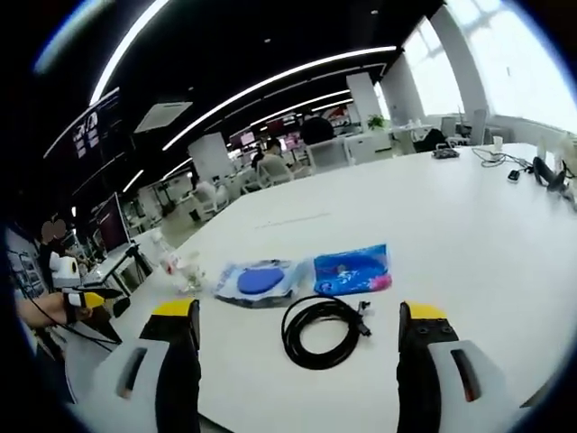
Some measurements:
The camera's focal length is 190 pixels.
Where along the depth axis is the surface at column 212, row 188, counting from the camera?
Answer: Its depth is about 317.4cm.
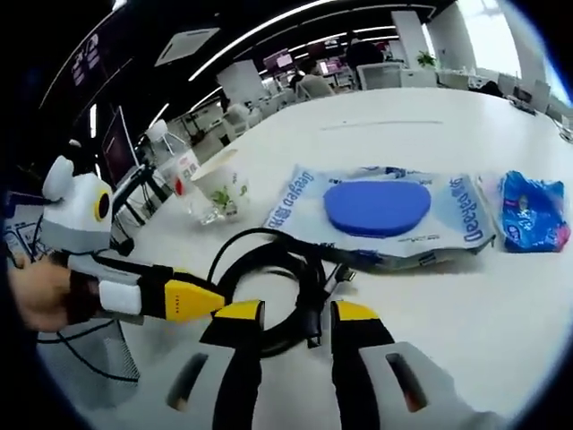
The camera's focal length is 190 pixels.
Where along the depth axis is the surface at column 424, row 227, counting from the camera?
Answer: Its depth is about 12.8cm.
